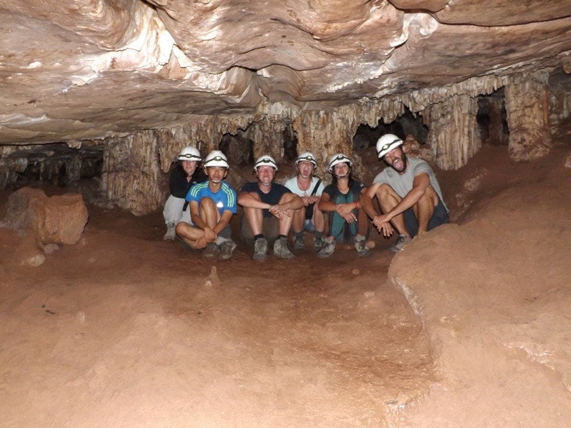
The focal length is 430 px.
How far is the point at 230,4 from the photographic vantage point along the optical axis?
10.8 ft

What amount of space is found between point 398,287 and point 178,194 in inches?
151

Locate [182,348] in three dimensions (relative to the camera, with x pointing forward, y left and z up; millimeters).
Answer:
(3139, 744, -969)

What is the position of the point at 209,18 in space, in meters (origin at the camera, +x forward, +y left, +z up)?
(3.46, 0.61, 1.56)

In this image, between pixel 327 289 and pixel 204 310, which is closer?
pixel 204 310

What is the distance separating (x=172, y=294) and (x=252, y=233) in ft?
7.14

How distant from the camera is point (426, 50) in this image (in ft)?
15.4

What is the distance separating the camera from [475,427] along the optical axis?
2.46 meters

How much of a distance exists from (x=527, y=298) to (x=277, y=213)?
3096mm

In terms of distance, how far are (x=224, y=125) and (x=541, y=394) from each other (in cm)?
613

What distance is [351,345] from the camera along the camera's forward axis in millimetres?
3396

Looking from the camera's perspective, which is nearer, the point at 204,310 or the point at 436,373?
the point at 436,373

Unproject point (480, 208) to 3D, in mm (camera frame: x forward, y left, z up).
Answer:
(5234, -2349, 64)

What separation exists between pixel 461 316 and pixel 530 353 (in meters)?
0.54

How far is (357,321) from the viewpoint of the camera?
3729 mm

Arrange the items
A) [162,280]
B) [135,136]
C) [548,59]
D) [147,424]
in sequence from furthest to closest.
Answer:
1. [135,136]
2. [548,59]
3. [162,280]
4. [147,424]

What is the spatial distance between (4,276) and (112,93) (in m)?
2.32

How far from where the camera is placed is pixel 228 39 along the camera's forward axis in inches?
157

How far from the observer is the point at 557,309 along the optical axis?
3.09 m

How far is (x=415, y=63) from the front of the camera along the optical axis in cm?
512

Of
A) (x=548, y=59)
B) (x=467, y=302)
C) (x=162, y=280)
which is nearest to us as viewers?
(x=467, y=302)

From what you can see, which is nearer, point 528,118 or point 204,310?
point 204,310

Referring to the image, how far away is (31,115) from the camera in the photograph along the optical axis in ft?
17.8
